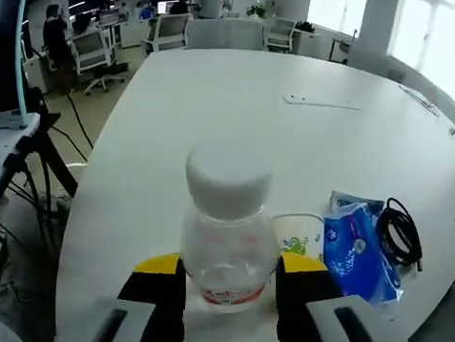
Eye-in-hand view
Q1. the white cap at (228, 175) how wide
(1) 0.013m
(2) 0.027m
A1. 2

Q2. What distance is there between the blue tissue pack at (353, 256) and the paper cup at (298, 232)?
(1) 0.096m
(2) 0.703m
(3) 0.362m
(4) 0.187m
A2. 1

